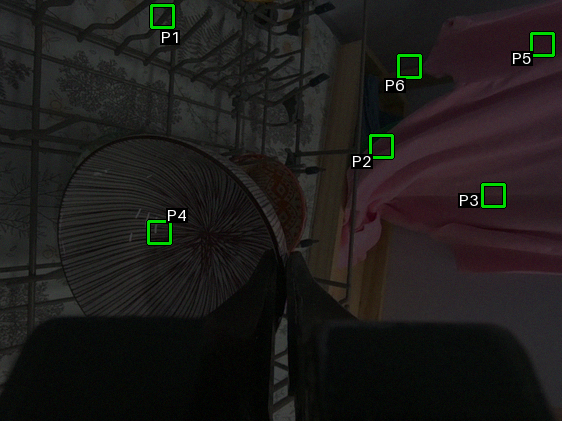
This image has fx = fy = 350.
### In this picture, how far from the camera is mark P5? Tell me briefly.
Approximately 40.2 cm.

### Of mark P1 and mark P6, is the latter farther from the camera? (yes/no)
Yes

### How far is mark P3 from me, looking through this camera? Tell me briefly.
Roughly 56.5 cm from the viewpoint.

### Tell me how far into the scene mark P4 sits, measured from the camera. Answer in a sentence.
The camera is 18.3 cm from mark P4.

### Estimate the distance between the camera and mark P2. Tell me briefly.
Around 53.0 cm.

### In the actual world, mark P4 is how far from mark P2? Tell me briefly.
Around 42.4 cm, point to point.

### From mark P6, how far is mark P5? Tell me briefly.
Straight line: 35.2 cm.

